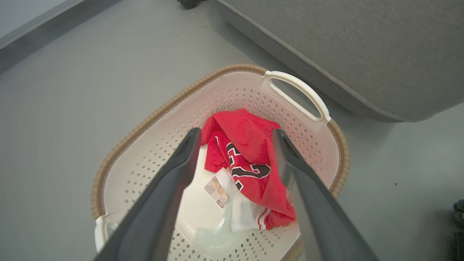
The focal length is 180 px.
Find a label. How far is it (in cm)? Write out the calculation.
Position in the image: (217, 186)
Edges: (208, 182), (227, 202)
Apparent span = sqrt((227 - 208)**2 + (202 - 182)**2) = 28 px
Physical span ~ 5.2 cm
Distance = focal length * physical span / apparent span = 180 * 5.2 / 28 = 33.4 cm
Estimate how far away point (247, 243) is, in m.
0.290
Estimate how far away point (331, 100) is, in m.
0.432
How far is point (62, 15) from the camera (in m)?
0.511
